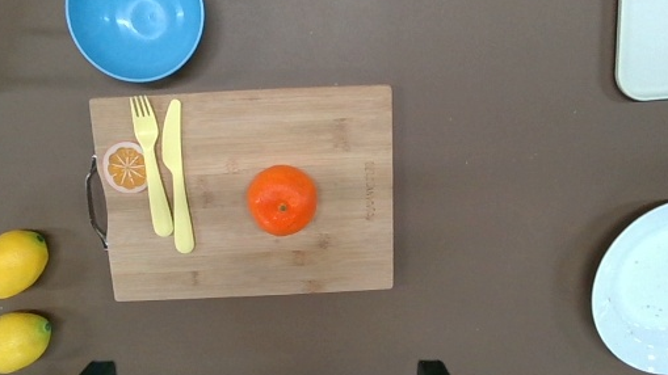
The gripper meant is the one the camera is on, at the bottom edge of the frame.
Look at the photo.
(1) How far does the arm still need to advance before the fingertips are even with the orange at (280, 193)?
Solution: The orange at (280, 193) is 36.0 cm ahead.
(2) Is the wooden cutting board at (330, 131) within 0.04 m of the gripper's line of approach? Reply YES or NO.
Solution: NO.
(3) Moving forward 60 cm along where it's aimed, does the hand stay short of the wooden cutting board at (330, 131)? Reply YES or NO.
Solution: NO.
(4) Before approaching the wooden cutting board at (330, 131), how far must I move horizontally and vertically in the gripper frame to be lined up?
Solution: It's 4.2 cm to the right and 8.0 cm up.
